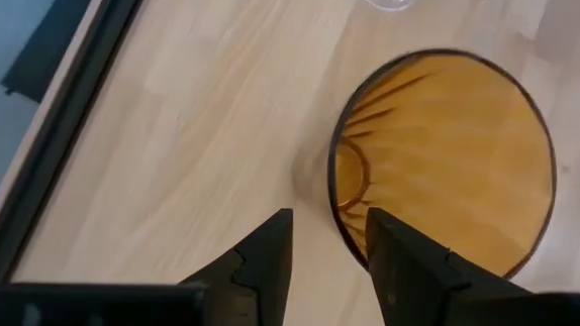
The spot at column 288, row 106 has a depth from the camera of twenty-seven centimetres.
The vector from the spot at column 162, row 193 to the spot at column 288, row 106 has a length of twelve centimetres.
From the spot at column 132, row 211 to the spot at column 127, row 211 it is one centimetre.
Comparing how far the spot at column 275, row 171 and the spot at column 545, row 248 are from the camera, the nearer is the spot at column 275, row 171.
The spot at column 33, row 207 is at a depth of twenty-six centimetres.
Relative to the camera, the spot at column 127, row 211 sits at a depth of twenty-seven centimetres.
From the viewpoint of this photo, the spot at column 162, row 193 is twenty-five centimetres away.
